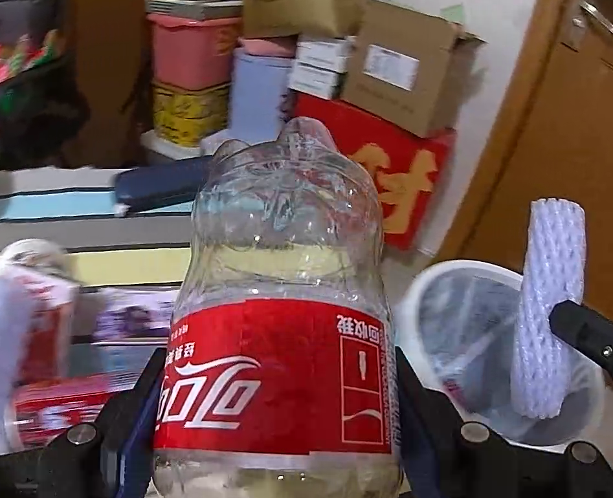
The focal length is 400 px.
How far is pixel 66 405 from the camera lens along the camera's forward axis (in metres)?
0.162

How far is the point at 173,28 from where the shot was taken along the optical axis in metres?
0.849

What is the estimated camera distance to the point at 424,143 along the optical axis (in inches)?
33.29

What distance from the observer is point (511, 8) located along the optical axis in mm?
719

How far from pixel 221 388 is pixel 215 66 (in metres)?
1.040

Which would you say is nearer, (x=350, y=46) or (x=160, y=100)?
(x=350, y=46)

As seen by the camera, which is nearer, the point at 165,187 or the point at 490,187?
the point at 165,187

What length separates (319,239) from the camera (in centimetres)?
9.8

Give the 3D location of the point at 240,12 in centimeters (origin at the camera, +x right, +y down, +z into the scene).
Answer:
(-16.3, -61.8, 89.3)

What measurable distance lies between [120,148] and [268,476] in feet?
3.885

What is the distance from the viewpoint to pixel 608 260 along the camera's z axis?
83.3cm

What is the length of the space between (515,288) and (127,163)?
1101 millimetres

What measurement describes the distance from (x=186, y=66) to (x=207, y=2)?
0.595 feet

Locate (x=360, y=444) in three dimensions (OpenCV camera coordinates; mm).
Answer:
(12, 40, 75)

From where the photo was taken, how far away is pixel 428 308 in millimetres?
406

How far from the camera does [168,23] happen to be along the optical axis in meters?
0.841

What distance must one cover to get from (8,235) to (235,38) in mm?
845

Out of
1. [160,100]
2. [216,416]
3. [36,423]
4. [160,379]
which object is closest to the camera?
[216,416]

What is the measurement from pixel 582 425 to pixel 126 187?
49.0cm

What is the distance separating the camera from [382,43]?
77.4 centimetres

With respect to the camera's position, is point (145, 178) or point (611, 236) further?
point (611, 236)

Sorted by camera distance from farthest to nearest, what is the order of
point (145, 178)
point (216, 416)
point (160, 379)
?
point (145, 178) → point (160, 379) → point (216, 416)

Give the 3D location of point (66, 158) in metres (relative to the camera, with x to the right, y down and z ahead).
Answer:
(-0.619, -0.239, 0.879)
